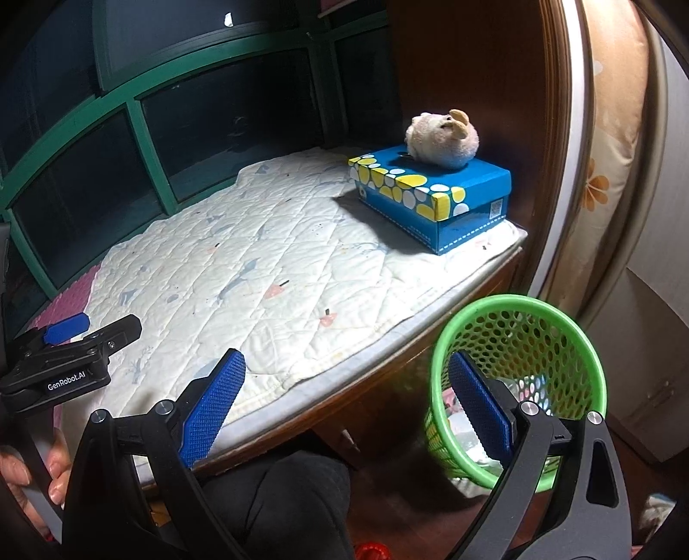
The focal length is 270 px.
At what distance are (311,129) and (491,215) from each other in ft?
2.422

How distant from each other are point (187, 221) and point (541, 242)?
2.631ft

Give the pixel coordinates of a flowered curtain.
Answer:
[612, 172]

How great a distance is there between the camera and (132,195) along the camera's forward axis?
60.1 cm

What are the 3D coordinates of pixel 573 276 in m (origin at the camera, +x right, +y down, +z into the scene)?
(0.658, -0.004, 0.562)

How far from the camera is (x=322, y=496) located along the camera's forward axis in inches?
9.81

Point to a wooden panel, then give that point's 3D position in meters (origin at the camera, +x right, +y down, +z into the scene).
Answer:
[474, 86], at (0.195, -0.292, 0.292)

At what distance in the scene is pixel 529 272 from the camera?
1.347ft

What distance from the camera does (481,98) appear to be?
296 mm

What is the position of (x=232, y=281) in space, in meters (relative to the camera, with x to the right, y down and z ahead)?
(-0.172, 0.004, 0.374)

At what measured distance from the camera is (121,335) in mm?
127

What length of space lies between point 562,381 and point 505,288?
0.202 m

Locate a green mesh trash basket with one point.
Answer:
(522,376)

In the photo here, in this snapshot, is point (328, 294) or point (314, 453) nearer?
point (328, 294)

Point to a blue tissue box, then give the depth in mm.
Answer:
(435,196), 273 mm

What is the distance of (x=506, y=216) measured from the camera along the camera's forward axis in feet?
1.228

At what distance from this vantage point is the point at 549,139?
245 mm

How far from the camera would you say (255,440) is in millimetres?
220

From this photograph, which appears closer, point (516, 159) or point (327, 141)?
point (516, 159)

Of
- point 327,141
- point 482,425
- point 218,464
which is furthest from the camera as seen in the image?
point 327,141

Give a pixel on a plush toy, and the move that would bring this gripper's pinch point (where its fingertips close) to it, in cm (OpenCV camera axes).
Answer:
[444,138], offset (12.1, -21.1, 15.5)

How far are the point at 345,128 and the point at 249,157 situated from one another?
1.164ft
